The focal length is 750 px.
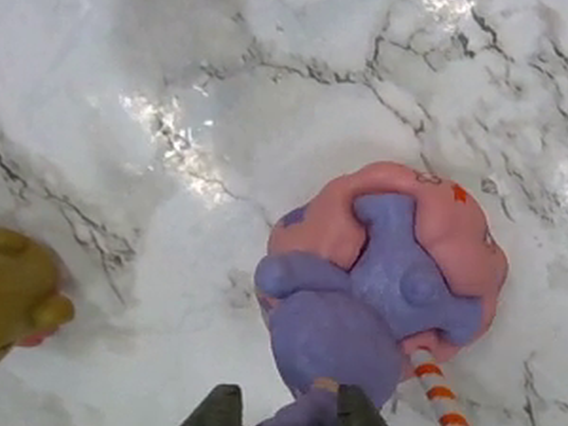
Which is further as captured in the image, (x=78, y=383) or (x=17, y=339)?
(x=78, y=383)

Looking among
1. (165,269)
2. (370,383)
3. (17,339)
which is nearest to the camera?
(370,383)

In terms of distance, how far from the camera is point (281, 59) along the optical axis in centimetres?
20.9

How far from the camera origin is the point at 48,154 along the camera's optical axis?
0.23m

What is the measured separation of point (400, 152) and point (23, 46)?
0.367 feet

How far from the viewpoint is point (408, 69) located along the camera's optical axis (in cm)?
20.3

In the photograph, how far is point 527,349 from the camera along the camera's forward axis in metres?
0.20

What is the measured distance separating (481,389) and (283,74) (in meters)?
0.10

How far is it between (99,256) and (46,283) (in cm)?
2.0

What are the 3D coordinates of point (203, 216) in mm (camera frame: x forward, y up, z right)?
(219, -2, -23)

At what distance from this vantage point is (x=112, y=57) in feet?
0.72

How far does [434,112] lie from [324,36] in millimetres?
36

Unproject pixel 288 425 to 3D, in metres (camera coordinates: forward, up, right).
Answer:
(0.130, -0.038, 0.001)

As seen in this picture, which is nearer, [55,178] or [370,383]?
[370,383]

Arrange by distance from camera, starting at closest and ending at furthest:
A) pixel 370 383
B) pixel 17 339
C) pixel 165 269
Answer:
1. pixel 370 383
2. pixel 17 339
3. pixel 165 269

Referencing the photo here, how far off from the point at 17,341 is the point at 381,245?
11.2cm

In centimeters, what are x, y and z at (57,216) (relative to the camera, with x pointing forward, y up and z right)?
(22.7, -0.2, -6.8)

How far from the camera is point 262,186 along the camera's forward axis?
214 millimetres

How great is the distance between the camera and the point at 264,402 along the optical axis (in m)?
0.22

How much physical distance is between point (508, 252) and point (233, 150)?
0.268 feet

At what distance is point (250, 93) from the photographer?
212 mm

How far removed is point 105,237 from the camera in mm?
225
